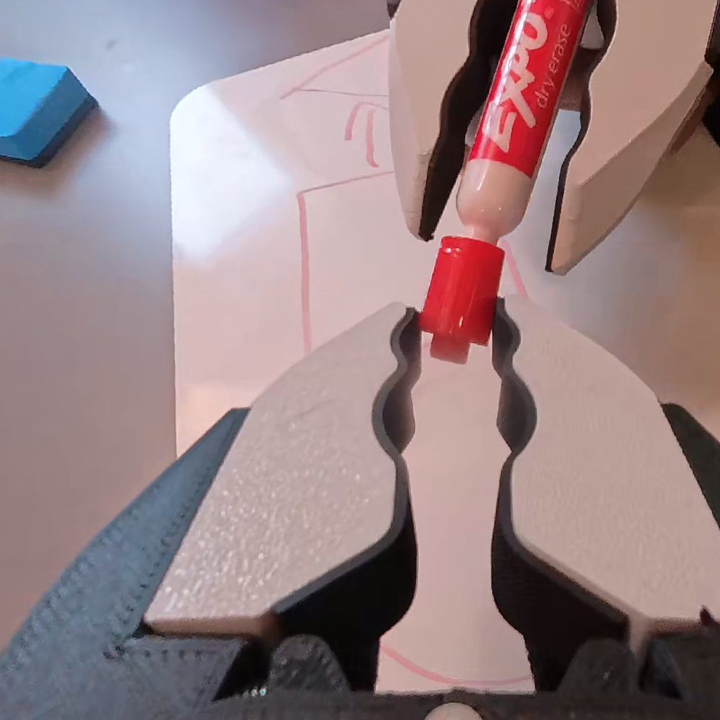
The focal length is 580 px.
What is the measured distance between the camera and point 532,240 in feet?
0.72

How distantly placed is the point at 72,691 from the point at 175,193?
0.831ft

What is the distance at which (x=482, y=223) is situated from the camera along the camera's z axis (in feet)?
0.43

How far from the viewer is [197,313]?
25.0cm

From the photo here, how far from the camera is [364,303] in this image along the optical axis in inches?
9.01

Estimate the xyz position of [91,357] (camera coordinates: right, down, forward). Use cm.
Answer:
(-10.3, -0.2, 25.6)

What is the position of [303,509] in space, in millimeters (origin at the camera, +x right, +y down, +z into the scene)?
(-6, 19, 79)

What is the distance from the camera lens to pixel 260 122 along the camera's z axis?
29.1 centimetres

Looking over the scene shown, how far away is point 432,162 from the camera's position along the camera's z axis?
0.14 metres

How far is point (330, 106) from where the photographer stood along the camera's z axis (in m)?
0.28

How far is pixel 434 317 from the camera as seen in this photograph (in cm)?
13.0

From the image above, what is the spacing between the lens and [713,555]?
0.07 m

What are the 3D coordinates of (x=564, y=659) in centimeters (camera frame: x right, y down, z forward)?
(2.6, 3.8, 7.2)
